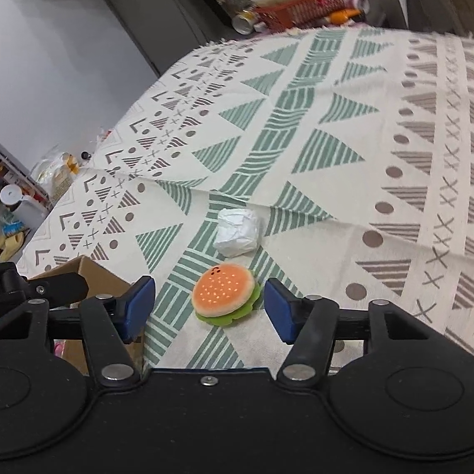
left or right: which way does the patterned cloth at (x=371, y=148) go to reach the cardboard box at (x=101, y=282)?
left
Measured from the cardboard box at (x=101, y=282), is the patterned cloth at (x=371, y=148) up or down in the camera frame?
up
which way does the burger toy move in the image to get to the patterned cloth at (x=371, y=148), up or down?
up
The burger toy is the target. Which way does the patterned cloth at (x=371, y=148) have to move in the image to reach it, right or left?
left
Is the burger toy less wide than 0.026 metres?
Nope
